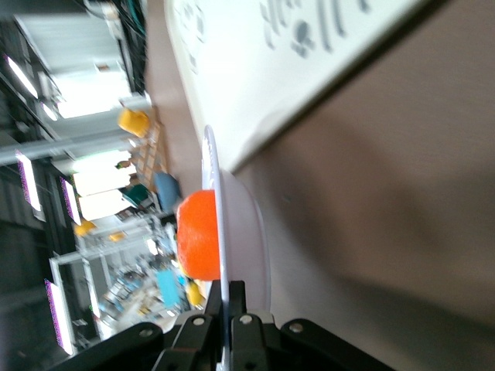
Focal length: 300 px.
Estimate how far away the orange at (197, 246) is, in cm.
22.1
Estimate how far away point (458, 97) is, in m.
0.105
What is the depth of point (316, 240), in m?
0.220
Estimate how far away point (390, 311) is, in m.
0.164
